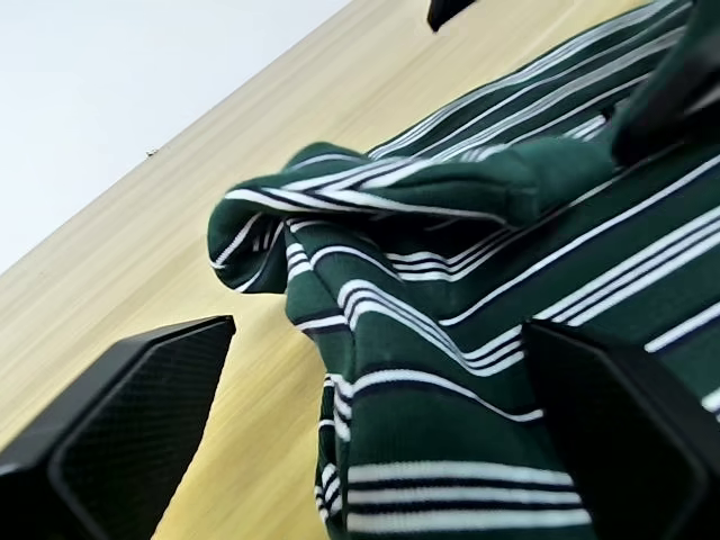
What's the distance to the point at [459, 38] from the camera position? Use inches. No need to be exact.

12 in

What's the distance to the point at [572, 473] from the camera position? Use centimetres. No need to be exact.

7 cm

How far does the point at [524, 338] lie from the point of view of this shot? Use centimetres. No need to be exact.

9 cm

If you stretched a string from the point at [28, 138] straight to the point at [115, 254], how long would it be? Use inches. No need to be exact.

16 in

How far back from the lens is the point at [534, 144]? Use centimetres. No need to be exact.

12 cm

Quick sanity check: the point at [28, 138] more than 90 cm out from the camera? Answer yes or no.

No

